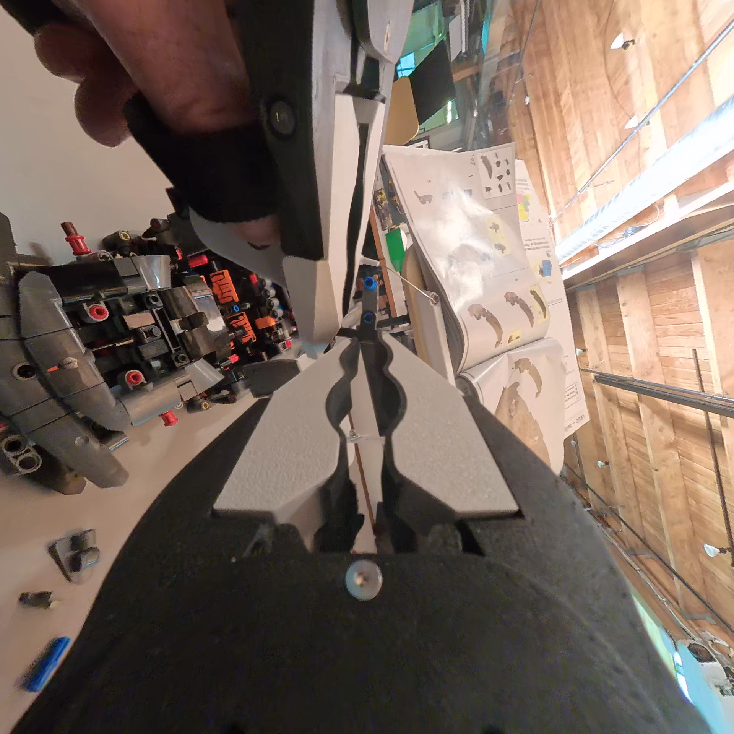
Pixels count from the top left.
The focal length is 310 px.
The camera is separated from the point at column 275, row 156 by 2.9 in.
The point at column 72, row 559 sits 5.4 in from the camera.
The actual distance between the point at column 449, row 492 and the point at column 41, row 400 is close to 6.0 in.
